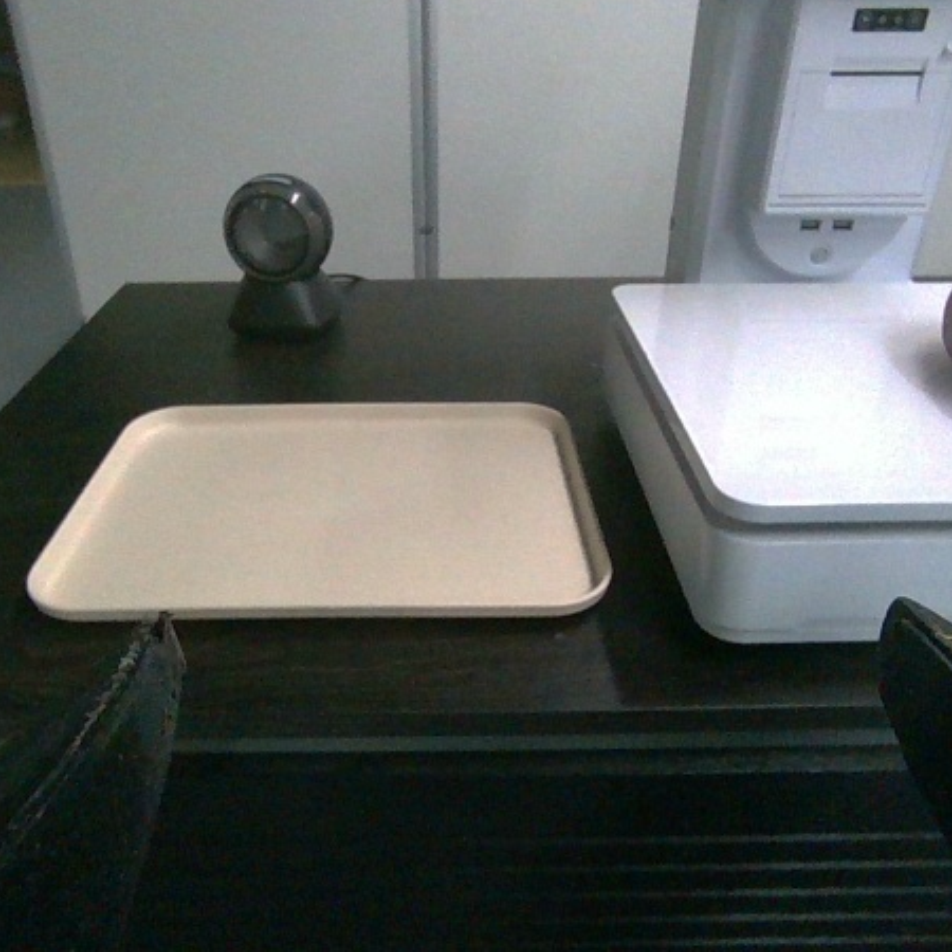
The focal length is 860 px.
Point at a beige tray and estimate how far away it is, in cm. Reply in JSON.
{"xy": [221, 508], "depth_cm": 51.3}
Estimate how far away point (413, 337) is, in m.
0.750
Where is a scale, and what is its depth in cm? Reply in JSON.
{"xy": [807, 104], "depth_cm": 56.9}
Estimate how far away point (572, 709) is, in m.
0.378
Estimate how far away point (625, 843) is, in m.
0.401
